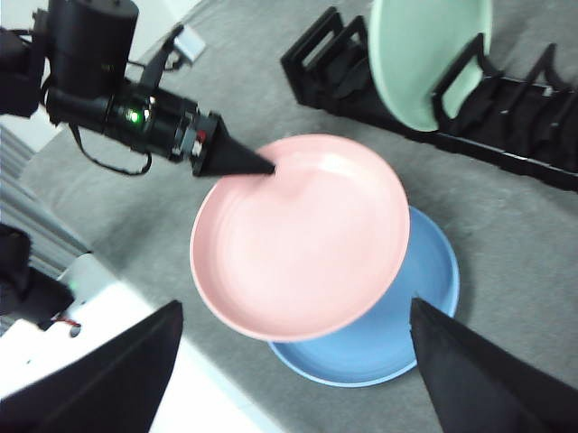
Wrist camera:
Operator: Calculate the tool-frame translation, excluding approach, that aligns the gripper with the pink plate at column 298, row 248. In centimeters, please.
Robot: You'd move 0.2 cm to the right and 9.1 cm down.
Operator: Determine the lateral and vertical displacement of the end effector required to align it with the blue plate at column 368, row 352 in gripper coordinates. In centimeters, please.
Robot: To line the gripper up with the blue plate at column 368, row 352 in its own frame, it should move 6.6 cm to the right and 18.3 cm down.
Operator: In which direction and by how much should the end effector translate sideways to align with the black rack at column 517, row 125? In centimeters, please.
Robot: Roughly 23.0 cm to the right.
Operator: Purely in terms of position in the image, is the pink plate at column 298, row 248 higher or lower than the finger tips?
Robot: The pink plate at column 298, row 248 is higher in the image.
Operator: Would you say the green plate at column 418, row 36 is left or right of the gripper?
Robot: Right, no doubt.
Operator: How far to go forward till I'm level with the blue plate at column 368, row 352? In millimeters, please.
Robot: Roughly 201 mm ahead of the tips.
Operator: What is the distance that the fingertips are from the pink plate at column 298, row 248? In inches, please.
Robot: 9.8 in away.
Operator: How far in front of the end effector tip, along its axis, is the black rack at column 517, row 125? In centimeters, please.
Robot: Estimated 32.7 cm.
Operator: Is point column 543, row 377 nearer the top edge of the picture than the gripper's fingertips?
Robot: No.
